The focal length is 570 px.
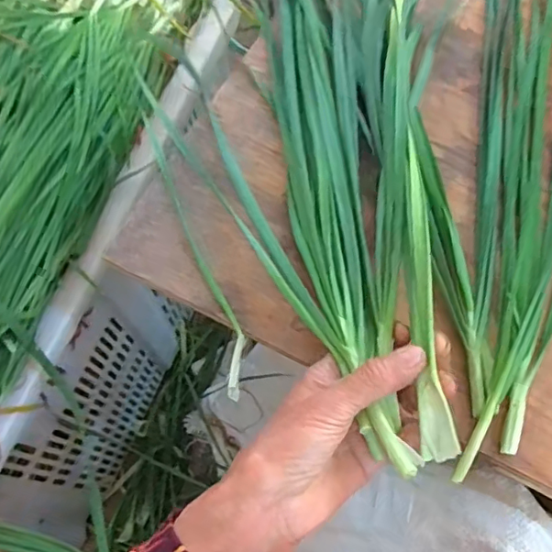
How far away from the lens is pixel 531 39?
0.42 m

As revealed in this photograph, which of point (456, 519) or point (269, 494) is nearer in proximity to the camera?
point (269, 494)

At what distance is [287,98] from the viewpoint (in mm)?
404

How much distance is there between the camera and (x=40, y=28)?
54.3 cm

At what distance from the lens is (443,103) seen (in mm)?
418

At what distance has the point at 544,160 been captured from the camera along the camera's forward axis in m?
0.38

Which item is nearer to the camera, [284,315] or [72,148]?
[284,315]

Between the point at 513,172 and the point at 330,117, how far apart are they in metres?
0.13

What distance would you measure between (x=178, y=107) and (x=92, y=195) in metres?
0.12

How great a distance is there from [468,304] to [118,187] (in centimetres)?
31.5

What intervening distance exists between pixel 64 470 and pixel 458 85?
0.51 m

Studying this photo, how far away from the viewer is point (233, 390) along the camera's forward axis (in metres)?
0.33

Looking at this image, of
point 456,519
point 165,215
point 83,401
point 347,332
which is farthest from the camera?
point 83,401

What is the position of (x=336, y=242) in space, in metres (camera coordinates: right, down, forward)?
(0.036, -0.017, 0.329)

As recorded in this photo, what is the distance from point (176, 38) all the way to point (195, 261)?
0.30 m

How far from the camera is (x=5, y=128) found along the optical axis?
1.629 ft

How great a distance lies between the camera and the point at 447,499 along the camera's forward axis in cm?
33.4

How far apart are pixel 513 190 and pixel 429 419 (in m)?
0.19

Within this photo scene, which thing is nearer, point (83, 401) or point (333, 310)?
point (333, 310)

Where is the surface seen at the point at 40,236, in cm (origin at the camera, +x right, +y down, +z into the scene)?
(-17.4, -2.6, 46.2)

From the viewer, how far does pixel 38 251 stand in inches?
18.01

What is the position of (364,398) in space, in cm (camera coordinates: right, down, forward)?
(4.3, 6.0, 26.4)

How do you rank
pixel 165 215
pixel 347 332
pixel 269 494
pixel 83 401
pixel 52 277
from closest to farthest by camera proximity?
1. pixel 269 494
2. pixel 347 332
3. pixel 165 215
4. pixel 52 277
5. pixel 83 401
